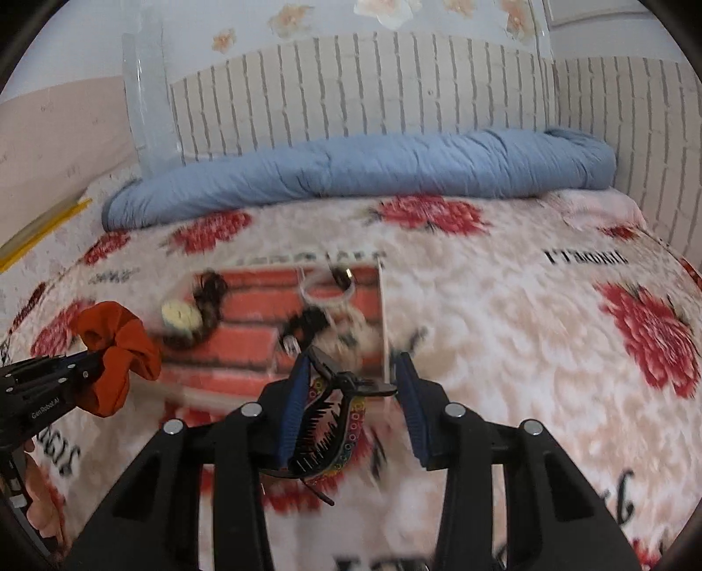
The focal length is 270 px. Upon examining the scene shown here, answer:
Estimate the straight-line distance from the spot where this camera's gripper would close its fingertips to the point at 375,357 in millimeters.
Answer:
156

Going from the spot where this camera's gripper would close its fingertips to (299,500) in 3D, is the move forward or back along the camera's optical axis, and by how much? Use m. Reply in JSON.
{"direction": "forward", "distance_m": 0.034}

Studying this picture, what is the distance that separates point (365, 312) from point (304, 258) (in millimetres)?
174

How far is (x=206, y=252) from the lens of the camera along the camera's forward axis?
21.09 inches

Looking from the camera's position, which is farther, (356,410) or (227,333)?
(227,333)

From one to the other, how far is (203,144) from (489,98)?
131.4 cm

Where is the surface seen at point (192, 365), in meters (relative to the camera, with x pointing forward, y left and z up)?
(0.277, 0.192, -0.093)

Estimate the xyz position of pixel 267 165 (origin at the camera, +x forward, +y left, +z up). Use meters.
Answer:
(0.717, 0.249, 0.362)

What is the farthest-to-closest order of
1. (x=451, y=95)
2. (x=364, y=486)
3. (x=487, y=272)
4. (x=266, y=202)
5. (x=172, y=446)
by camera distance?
(x=451, y=95) > (x=266, y=202) > (x=487, y=272) > (x=364, y=486) > (x=172, y=446)

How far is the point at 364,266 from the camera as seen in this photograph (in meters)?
0.393

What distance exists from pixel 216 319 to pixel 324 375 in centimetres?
26.8

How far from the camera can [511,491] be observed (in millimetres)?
48

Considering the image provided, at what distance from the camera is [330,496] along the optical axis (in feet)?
0.547

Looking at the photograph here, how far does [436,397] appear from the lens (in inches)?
3.20

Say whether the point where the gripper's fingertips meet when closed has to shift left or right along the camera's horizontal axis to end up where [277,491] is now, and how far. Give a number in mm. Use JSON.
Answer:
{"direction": "left", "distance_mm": 62}

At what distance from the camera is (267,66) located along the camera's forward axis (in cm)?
81.1

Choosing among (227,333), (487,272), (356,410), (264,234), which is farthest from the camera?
(264,234)

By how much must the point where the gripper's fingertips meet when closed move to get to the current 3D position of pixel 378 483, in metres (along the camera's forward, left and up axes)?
(0.045, -0.020, -0.119)

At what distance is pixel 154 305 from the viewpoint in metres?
0.380

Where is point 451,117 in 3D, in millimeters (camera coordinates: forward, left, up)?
(920, -421, 719)

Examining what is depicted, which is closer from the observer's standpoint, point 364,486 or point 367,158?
point 364,486

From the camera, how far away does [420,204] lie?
25.59 inches

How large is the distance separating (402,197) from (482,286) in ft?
1.415

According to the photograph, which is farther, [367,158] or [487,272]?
[367,158]

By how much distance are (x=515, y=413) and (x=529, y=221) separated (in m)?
0.532

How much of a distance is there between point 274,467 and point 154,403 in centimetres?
28.3

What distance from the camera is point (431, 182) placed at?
0.673 m
